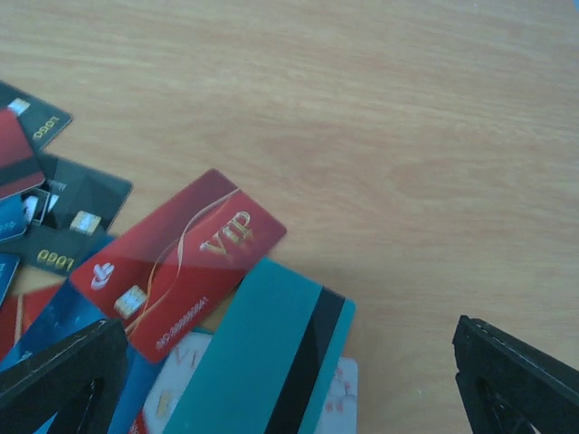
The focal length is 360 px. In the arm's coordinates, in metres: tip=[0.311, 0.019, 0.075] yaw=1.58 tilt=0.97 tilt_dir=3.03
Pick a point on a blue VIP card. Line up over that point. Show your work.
Blue VIP card: pixel (264, 374)
Going straight down, the gripper lands at: (263, 366)
Error right in the picture ~ 0.000 m
Error up in the picture ~ -0.004 m
Picture right, in the arm's axes = (cos(yaw), sin(yaw)) = (cos(1.58), sin(1.58)) = (-0.009, 1.000)
Picture up, in the arm's axes = (-sin(yaw), cos(yaw)) = (-1.000, -0.009)
Move = error right * picture right + error up * picture up = 0.000 * (-0.009, 1.000) + (-0.004) * (-1.000, -0.009) = (0.004, 0.000) m
New position = tip + move = (0.311, 0.019) + (0.004, 0.000) = (0.315, 0.019) m
Length of the move = sqrt(0.004**2 + 0.000**2) = 0.004 m
Lined up already (within 0.02 m)? 0.004 < 0.02, so yes
